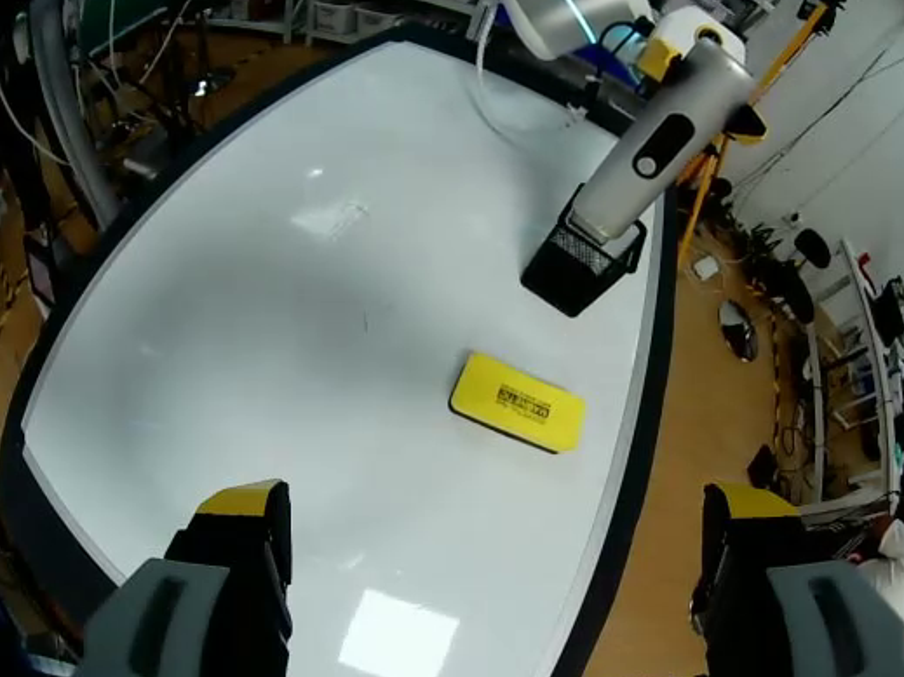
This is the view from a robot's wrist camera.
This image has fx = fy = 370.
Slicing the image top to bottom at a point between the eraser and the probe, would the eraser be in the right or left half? left
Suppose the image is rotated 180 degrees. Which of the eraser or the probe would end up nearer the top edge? the eraser
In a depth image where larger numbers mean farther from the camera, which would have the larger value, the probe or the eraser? the eraser
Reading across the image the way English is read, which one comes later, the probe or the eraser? the probe
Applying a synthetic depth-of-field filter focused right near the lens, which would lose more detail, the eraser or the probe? the eraser
